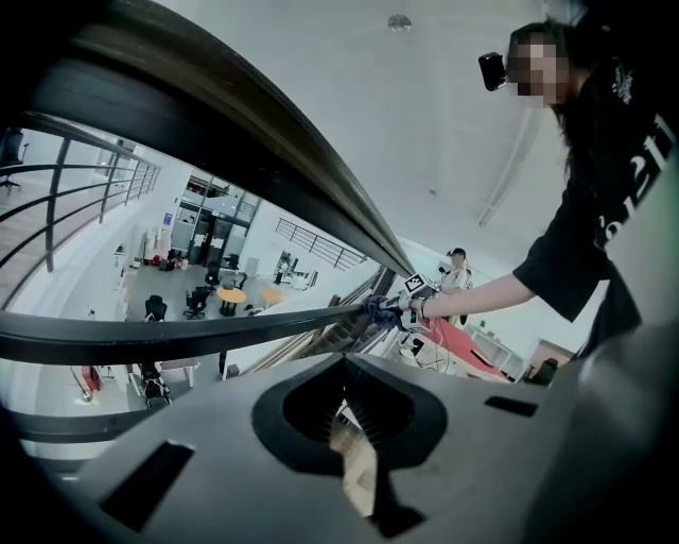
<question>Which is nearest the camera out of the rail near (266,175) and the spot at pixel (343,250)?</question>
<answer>The rail near (266,175) sits closer.</answer>
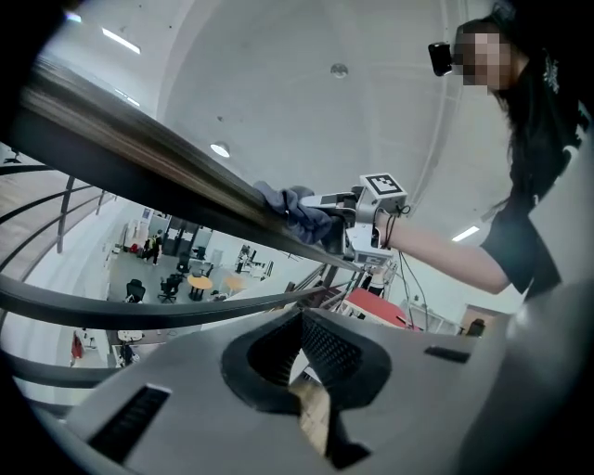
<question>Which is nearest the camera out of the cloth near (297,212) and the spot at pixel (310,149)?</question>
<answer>The cloth near (297,212) sits closer.</answer>
